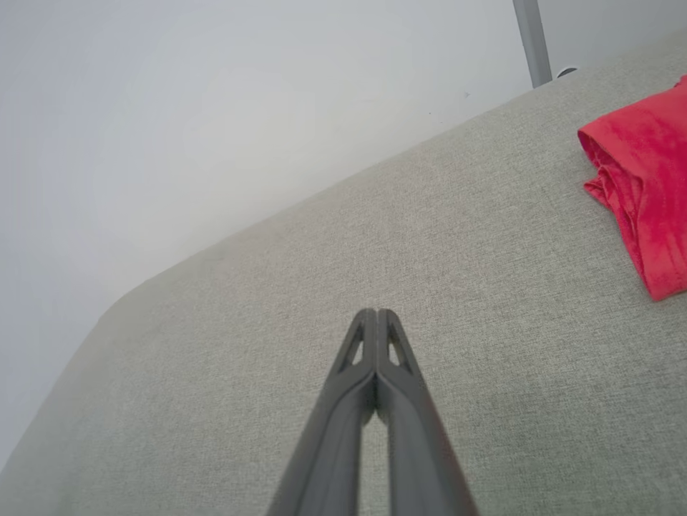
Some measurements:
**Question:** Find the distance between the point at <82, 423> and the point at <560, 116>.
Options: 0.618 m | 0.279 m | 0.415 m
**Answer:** 0.618 m

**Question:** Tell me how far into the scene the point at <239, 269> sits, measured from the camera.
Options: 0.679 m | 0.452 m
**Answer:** 0.452 m

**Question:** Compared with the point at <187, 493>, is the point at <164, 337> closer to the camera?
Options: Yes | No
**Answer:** No

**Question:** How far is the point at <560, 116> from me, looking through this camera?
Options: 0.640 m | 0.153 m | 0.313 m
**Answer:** 0.313 m

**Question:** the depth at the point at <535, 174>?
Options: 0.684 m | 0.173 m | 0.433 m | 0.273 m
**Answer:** 0.273 m

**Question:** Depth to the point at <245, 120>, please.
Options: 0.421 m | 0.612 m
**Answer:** 0.612 m

